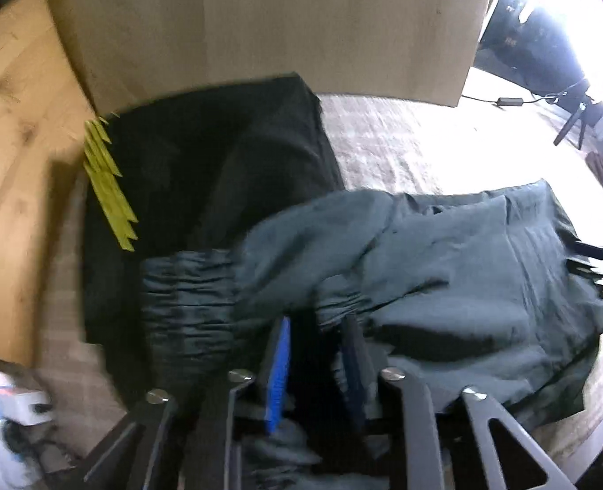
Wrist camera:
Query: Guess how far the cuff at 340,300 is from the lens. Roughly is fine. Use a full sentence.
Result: The cuff at 340,300 has a depth from the camera of 142 mm.
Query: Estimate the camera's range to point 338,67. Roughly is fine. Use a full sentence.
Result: Measured from the camera, point 338,67 is 309 mm away.
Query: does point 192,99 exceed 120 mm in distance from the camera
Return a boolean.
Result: True
